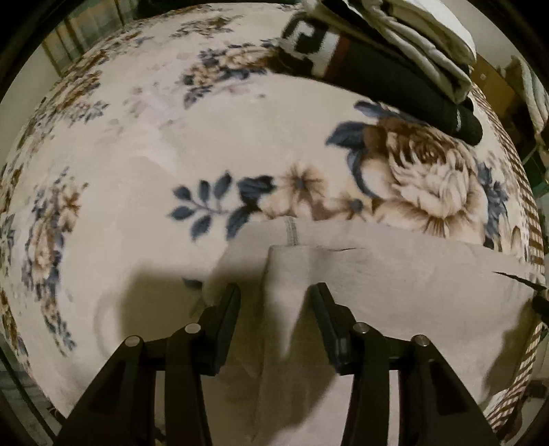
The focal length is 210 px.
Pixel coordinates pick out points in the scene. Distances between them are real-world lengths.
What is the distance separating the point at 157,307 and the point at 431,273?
21.6cm

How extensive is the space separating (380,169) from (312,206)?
0.076 m

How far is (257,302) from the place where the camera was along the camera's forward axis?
0.130m

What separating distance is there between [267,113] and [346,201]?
11.6 centimetres

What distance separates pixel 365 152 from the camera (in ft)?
0.556

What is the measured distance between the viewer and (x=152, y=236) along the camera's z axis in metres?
0.151

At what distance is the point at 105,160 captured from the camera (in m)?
0.171

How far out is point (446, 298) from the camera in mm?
124

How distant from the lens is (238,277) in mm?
137

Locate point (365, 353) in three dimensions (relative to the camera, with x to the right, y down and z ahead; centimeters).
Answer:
(3.2, 4.3, 6.1)

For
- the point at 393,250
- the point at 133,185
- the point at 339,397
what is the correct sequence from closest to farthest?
1. the point at 339,397
2. the point at 393,250
3. the point at 133,185

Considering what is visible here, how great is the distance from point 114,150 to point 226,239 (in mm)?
180

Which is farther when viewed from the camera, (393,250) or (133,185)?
(133,185)

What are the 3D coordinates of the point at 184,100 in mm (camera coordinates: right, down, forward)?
(-105, -155, 194)

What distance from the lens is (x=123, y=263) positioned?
0.143 metres

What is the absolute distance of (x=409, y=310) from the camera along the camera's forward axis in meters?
0.124

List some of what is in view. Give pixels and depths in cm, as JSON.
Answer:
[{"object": "floral blanket", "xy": [171, 137], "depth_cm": 17.8}, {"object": "light grey garment", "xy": [394, 270], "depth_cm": 13.2}]
